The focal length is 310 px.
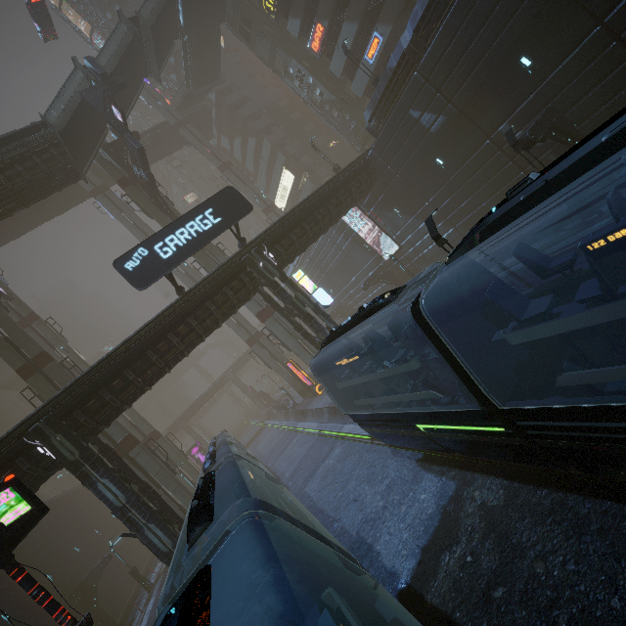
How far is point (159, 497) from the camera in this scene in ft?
56.2

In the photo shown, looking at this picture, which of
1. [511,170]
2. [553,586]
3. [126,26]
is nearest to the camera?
[553,586]

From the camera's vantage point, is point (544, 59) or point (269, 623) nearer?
point (269, 623)

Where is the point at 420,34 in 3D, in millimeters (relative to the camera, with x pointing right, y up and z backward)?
(6127, 15920, -17906)

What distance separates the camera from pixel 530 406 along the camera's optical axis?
565cm

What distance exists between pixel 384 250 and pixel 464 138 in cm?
1232

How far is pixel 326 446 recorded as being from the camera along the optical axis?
75.9 ft

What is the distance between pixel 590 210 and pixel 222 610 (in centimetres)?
1867

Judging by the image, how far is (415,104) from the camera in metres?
20.0

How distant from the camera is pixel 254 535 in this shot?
507 cm

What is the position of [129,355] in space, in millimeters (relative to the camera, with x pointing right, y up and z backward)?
(-9311, -2160, -15891)

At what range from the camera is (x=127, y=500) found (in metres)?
14.6

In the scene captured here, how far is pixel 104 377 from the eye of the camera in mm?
15297

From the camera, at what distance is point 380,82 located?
21.5 m

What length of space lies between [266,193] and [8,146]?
40.6 m

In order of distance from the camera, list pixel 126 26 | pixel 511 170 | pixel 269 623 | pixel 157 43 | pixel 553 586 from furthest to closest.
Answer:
pixel 157 43, pixel 126 26, pixel 511 170, pixel 553 586, pixel 269 623

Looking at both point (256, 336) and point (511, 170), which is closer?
point (511, 170)

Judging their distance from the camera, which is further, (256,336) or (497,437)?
(256,336)

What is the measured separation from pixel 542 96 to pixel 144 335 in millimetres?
24199

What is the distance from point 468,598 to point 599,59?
2121 cm

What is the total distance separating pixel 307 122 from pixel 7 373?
68.4 metres

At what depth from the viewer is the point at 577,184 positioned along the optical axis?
693 inches

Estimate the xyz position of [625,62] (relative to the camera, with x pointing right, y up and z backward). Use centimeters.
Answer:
(1352, 1085, -1354)
